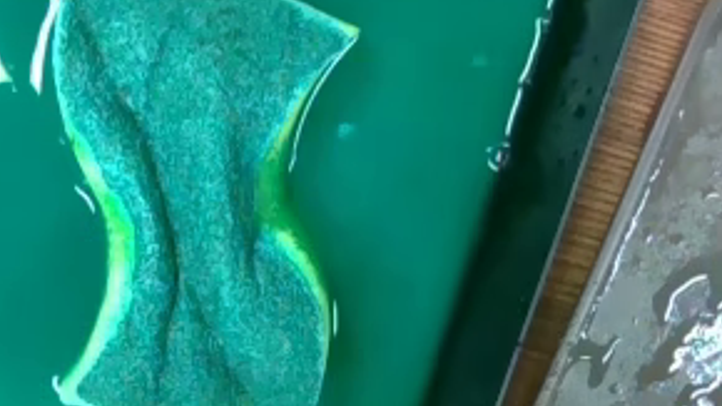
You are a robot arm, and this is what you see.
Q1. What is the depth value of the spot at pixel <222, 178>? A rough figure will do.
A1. 19 cm

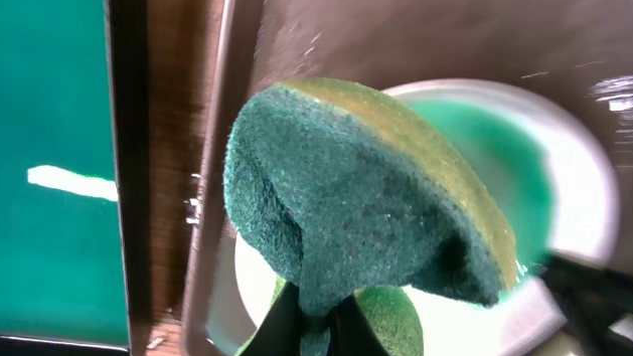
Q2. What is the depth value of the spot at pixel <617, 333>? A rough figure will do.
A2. 16 cm

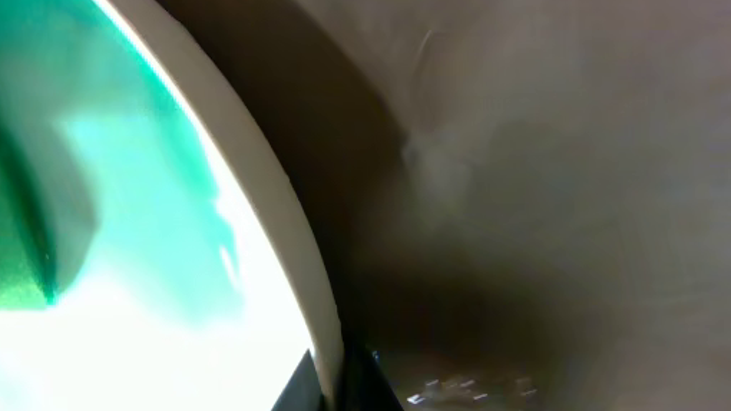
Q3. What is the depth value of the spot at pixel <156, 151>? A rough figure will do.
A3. 10 cm

